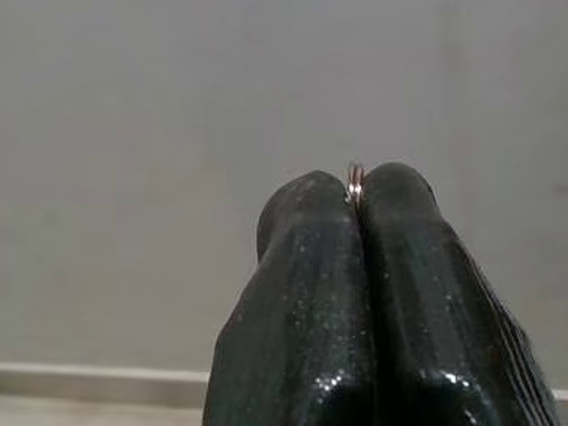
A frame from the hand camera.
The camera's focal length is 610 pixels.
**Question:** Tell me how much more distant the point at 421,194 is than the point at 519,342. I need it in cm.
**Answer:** 2.2

